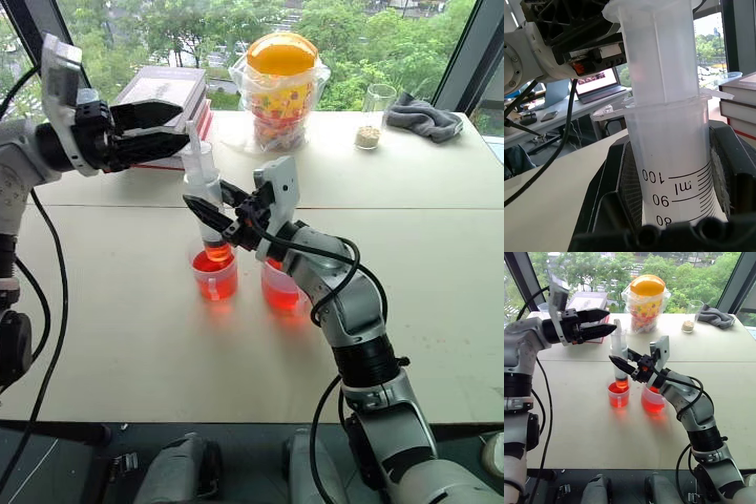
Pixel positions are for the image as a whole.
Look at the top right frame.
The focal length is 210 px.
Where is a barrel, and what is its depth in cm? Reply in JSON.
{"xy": [670, 152], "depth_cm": 7.6}
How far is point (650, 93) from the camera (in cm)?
7.3
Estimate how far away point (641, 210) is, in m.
0.081
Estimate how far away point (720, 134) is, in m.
0.077
